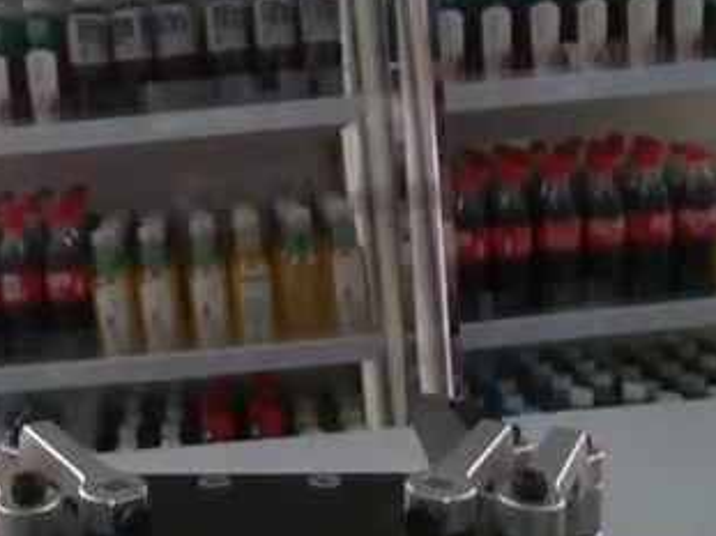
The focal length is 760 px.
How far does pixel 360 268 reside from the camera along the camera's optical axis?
3.838 feet

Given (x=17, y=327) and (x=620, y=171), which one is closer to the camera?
(x=17, y=327)

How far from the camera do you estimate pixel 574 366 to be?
1409 mm

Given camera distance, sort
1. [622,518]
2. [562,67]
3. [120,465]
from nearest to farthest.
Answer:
[622,518], [120,465], [562,67]

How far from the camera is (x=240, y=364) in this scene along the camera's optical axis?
1138 mm

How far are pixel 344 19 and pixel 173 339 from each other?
55.6cm

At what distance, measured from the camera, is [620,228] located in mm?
1243

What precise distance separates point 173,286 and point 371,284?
0.30m

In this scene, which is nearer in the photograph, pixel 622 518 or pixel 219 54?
pixel 622 518

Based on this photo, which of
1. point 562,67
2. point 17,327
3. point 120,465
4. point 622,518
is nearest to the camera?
point 622,518

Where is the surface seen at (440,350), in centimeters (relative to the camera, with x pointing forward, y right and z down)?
(109.6, 10.9, 11.3)

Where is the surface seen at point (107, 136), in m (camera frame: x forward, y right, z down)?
(1.067, -0.370, -0.193)

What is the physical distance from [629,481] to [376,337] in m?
0.62

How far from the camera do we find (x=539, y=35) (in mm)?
1202

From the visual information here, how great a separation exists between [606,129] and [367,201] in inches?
24.86

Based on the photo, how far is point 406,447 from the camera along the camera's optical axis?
62.0cm

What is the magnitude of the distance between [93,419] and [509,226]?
0.77 m

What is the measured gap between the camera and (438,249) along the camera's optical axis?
107.0cm

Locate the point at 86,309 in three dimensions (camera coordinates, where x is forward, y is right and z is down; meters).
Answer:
(1.112, -0.415, 0.065)

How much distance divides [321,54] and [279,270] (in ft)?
1.11

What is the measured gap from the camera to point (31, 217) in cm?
109.9

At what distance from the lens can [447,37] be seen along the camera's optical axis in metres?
1.17

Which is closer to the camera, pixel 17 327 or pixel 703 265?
pixel 17 327
